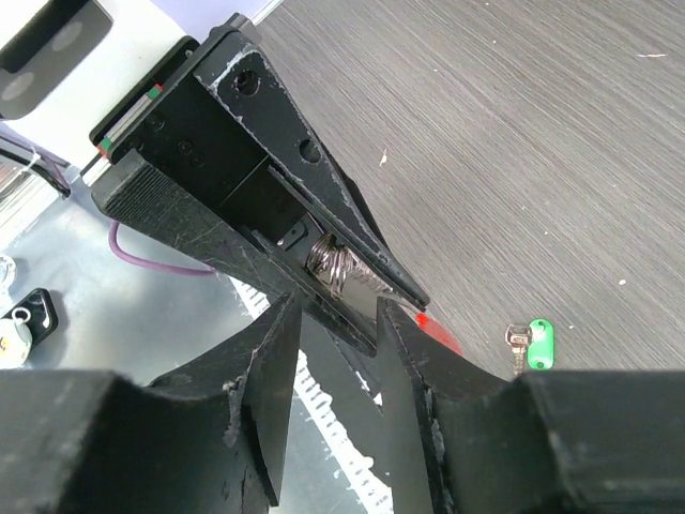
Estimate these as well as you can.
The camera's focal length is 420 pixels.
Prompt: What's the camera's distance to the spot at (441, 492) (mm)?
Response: 64 millimeters.

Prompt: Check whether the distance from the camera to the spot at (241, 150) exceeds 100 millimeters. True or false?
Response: True.

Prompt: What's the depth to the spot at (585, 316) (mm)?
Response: 387 millimeters.

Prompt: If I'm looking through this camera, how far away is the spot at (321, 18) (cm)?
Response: 58 centimeters.

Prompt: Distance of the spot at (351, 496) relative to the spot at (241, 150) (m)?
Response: 0.38 meters.

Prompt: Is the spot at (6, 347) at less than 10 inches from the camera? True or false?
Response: False.

